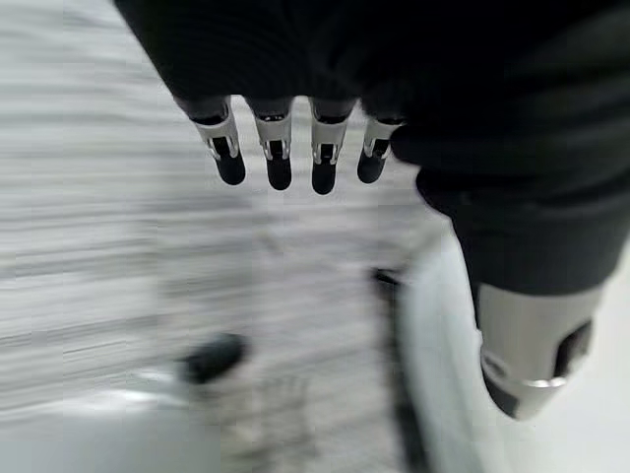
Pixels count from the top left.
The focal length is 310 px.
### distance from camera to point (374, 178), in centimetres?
19 centimetres

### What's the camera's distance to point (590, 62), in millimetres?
38 millimetres

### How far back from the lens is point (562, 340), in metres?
0.07 metres

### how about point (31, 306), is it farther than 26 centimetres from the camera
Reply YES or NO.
YES

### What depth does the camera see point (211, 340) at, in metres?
0.50 metres

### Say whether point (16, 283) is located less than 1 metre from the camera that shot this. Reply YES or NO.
YES

